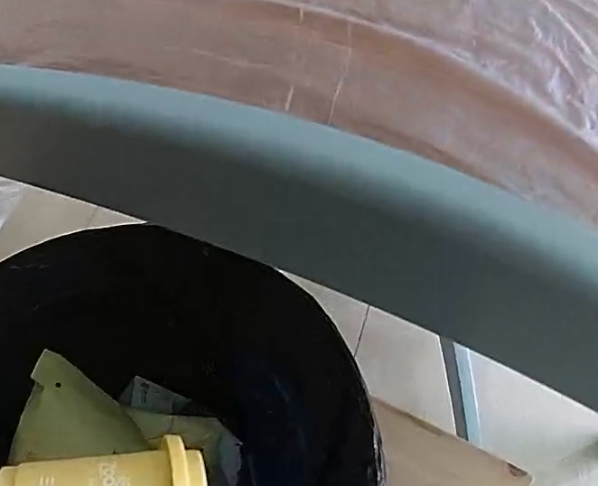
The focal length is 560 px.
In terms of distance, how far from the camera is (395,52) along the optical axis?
0.468 feet

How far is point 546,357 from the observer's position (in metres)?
0.12

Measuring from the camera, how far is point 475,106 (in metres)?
0.13

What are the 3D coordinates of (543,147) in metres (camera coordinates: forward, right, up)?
(0.126, 0.061, 0.025)

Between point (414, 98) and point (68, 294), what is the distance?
8.14 inches

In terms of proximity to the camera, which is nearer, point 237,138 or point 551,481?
point 237,138

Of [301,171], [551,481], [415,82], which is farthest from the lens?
[551,481]

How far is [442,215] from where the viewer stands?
101 mm

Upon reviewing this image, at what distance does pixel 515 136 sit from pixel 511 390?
36.85 inches

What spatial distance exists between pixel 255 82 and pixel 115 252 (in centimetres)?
14.6

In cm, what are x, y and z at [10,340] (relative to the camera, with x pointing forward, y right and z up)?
(26.2, -15.2, -5.0)

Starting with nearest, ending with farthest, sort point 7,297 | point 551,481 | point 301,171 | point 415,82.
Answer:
point 301,171, point 415,82, point 7,297, point 551,481

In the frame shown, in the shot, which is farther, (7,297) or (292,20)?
(7,297)

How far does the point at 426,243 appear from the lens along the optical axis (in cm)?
10.9

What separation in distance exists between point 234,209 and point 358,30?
65mm

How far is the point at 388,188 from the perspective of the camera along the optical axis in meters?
0.10

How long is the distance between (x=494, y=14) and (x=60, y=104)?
131 millimetres

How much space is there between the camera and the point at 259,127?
0.349 feet

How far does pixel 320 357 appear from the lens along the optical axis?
0.23 m

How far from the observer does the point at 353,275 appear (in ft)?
0.42

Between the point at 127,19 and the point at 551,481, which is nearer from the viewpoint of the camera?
the point at 127,19

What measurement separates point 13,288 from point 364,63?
205 millimetres

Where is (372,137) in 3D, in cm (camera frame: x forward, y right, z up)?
(12.5, 1.8, 2.4)
